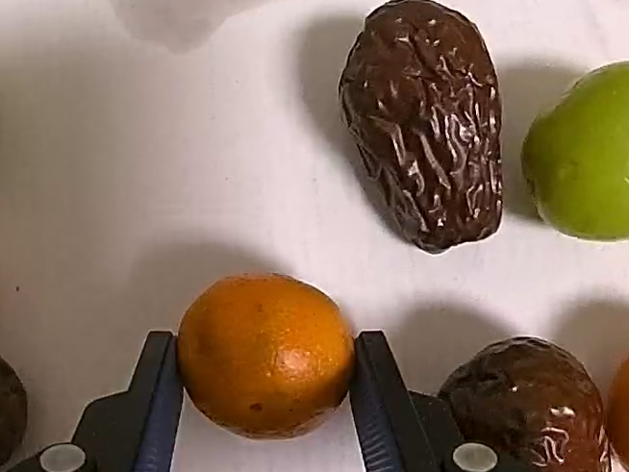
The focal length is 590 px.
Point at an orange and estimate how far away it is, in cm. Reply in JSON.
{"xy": [264, 345], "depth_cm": 10.5}
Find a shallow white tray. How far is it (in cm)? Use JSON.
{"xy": [158, 15], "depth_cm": 17.3}
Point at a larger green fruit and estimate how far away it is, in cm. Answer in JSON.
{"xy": [628, 155], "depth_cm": 10.2}
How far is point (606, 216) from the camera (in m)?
0.108
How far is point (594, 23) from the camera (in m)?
0.145
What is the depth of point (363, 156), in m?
0.135
